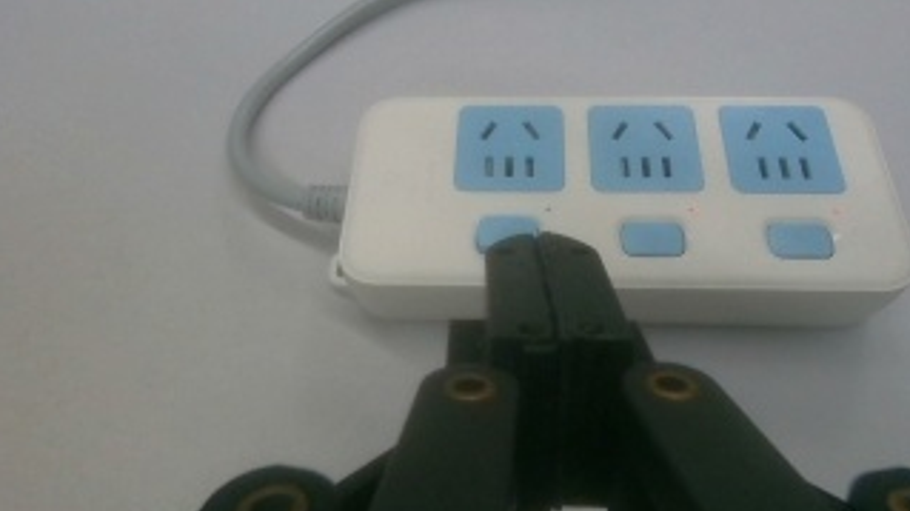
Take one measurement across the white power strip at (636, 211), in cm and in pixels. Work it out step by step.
Actual span ≈ 16.4 cm
Opposite edges: (346, 211), (900, 211)
Apparent span = 900 - 346 = 554 px
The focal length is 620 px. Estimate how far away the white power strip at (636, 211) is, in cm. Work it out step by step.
Distance = focal length · actual span / apparent span = 620 · 16.4 / 554 = 18.4 cm
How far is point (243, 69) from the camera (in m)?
0.260
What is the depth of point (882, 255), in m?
0.174
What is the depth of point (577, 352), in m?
0.083
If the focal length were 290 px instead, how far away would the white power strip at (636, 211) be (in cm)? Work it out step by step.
Distance = focal length · actual span / apparent span = 290 · 16.4 / 554 = 8.6 cm
